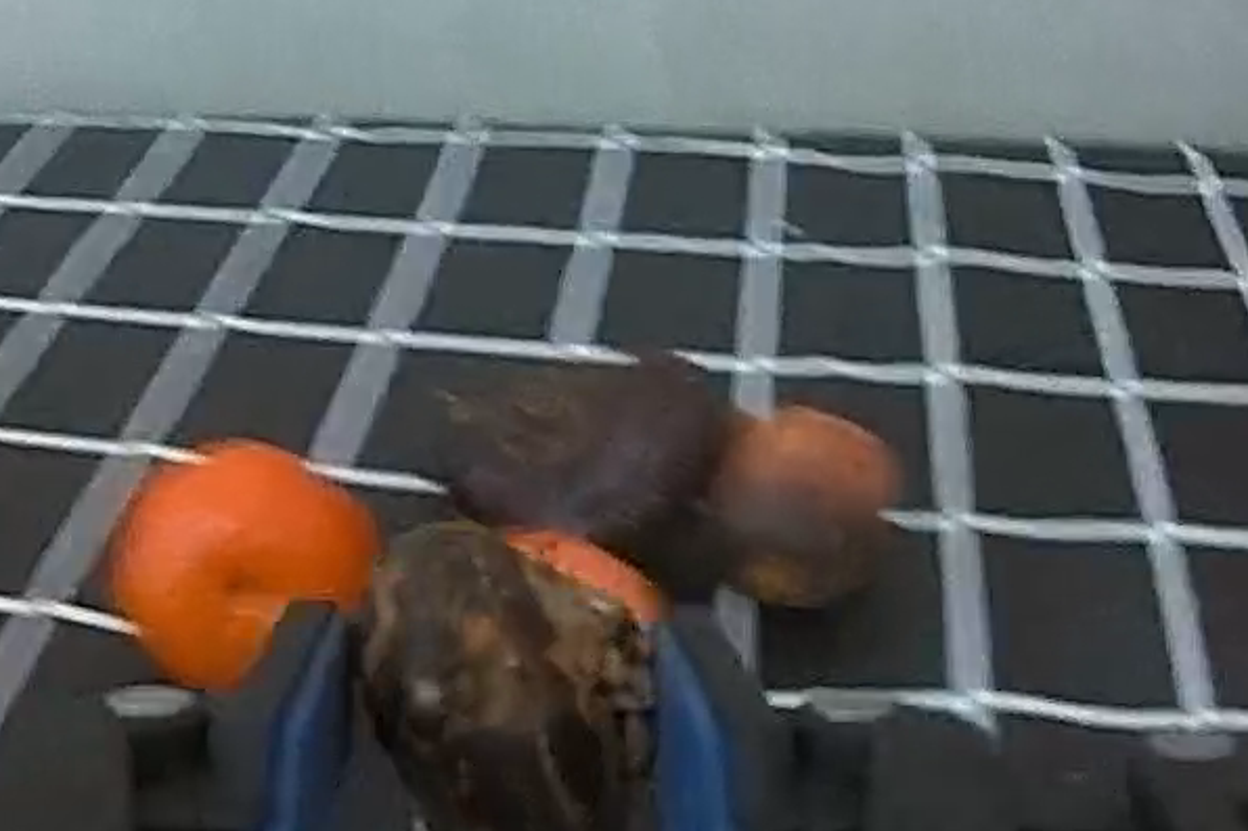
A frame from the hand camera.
Query: If x runs from the photo's left edge rightward, is the brownish-orange fruit @ 805,503's x minus the dark brown mottled fruit @ 511,733's x negative? Format: JSON
Result: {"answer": "no"}
Query: If you're looking at the dark brown mottled fruit @ 511,733 in the image and want to look at the brownish-orange fruit @ 805,503 next, which way do you shift your gaze, right or left? Format: JSON
Result: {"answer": "right"}
